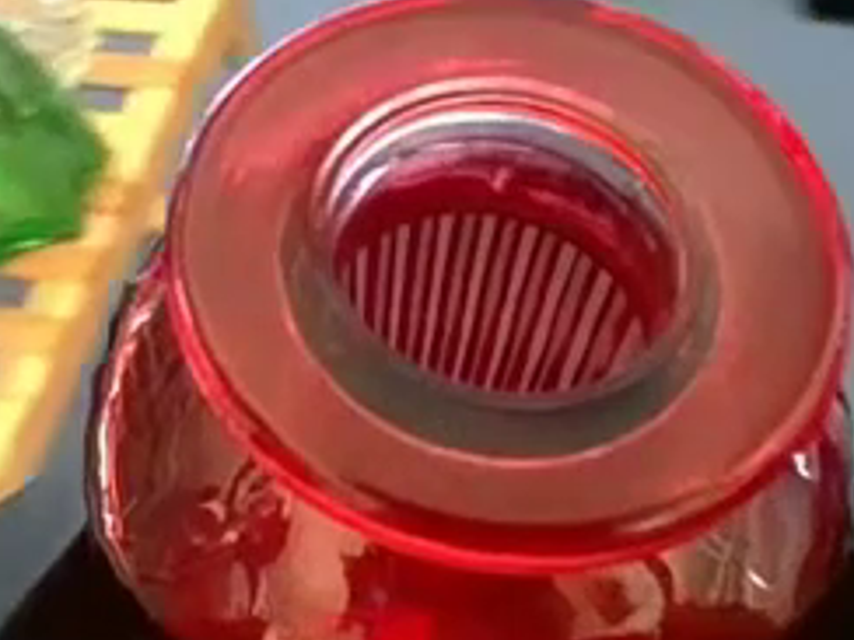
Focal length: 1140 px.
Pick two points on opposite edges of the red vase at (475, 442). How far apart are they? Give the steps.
True span ≈ 5.4 cm
Endpoints: (96, 442), (848, 442)
Span in the image = 848 - 96 = 752 px
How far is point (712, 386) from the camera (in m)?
0.069
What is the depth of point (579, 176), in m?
0.079
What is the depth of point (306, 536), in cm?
7.1
